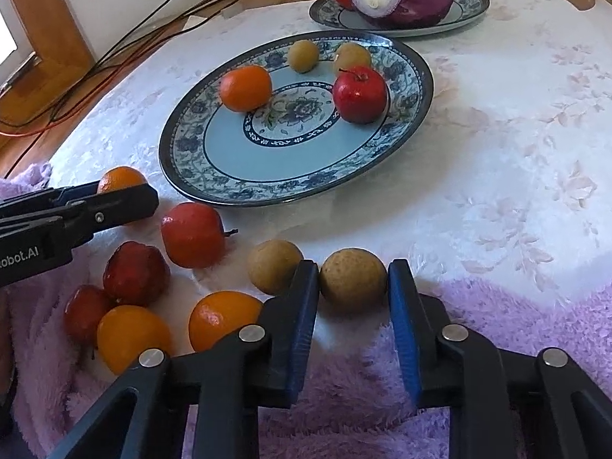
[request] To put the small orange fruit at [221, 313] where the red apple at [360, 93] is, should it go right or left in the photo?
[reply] right
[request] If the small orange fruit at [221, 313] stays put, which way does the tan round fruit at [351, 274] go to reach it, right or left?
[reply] left
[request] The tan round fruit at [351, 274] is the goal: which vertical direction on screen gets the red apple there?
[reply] down
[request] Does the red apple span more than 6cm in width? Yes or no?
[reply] no
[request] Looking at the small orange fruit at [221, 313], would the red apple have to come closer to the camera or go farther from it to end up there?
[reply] closer
